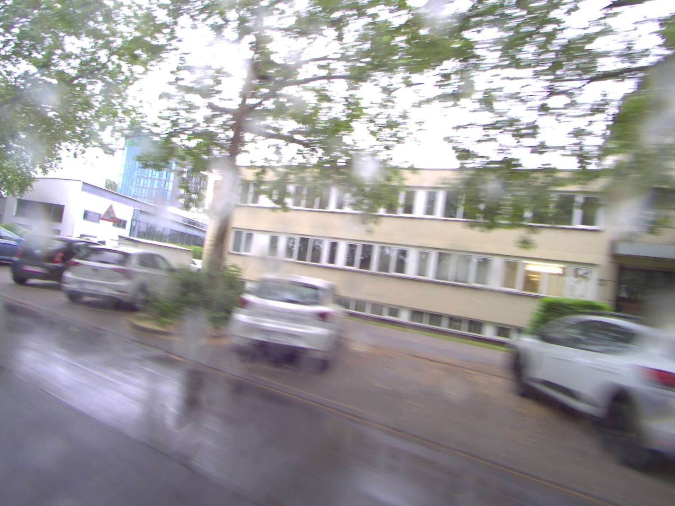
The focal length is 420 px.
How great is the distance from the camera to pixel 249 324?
6.52m

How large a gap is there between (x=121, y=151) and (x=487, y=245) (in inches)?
584

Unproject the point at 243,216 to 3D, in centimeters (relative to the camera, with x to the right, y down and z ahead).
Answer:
(-558, -206, 2452)

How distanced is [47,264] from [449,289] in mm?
15179

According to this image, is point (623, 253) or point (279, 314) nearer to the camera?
point (279, 314)

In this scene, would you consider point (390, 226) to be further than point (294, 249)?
No

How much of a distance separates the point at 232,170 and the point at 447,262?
12.3 m

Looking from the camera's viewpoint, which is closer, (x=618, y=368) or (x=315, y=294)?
(x=618, y=368)

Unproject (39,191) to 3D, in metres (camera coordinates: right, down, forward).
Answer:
(-42.07, -8.35, 57.65)

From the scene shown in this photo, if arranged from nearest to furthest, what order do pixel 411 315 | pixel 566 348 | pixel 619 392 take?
1. pixel 619 392
2. pixel 566 348
3. pixel 411 315

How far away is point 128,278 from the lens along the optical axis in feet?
31.2

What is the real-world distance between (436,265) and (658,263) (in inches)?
322

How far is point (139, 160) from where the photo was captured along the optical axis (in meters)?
14.4

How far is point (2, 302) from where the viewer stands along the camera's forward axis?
8.67 metres

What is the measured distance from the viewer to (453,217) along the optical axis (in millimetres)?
22347

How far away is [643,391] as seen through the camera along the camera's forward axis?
14.8 feet

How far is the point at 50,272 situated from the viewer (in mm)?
11161

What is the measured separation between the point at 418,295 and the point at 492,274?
3325 millimetres

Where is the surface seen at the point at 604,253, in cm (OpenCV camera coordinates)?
(1037, 3, 1651)

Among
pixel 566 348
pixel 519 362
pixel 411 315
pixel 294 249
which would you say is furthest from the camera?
pixel 294 249

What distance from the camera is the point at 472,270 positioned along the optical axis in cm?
1861

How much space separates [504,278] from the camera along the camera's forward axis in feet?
66.0

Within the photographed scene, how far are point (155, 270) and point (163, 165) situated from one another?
5762 millimetres
